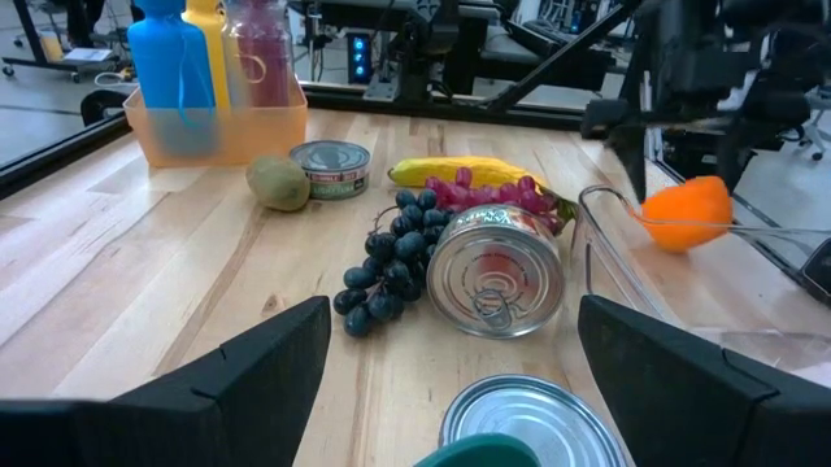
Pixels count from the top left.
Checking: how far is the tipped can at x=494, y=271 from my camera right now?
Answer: roughly 0.249m
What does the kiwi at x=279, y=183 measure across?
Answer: roughly 0.056m
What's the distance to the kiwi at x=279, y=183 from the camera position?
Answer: roughly 0.385m
